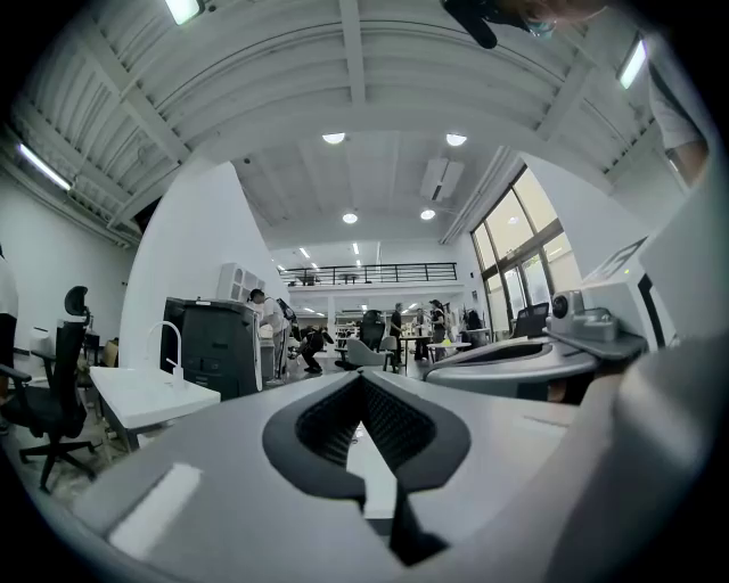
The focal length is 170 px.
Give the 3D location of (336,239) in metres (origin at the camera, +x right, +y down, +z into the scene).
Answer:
(-0.869, -1.950, 6.844)

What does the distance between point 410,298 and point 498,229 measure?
3.986 meters

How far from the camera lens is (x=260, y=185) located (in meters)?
5.129

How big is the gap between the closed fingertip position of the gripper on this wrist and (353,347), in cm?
164.7

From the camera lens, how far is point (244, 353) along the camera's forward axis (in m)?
1.152

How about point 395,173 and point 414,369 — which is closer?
point 414,369

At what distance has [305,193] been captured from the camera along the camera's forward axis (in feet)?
18.898

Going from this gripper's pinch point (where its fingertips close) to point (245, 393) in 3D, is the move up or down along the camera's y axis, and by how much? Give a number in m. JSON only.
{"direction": "down", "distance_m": 0.755}

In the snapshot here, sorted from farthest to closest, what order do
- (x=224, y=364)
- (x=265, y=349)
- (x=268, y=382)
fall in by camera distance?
(x=265, y=349), (x=268, y=382), (x=224, y=364)

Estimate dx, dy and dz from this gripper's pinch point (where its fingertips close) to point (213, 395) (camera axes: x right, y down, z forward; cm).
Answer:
(-67.7, 45.2, 46.7)

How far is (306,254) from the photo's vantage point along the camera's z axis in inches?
304.60

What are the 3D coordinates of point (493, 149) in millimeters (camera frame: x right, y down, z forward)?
(3718, -3776, 3194)

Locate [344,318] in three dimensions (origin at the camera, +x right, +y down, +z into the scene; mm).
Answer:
(-560, 1302, 7118)

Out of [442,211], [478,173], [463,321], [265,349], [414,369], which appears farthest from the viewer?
[442,211]

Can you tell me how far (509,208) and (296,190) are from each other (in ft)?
22.903

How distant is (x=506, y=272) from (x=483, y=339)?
7.017 feet

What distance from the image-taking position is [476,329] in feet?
15.473

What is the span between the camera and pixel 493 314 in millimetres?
4676

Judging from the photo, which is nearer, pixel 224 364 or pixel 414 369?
pixel 224 364

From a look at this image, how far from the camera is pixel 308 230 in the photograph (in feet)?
22.636

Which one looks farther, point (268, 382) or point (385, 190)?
point (385, 190)

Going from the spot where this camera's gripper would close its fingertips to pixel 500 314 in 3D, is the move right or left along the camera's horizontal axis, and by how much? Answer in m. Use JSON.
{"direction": "right", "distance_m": 4.369}

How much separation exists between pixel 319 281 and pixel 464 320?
18.824 feet

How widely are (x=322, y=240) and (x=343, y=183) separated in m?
2.393

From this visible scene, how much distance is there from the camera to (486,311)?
16.074ft

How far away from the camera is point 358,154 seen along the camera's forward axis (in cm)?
437.0

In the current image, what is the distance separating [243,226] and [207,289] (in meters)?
1.439
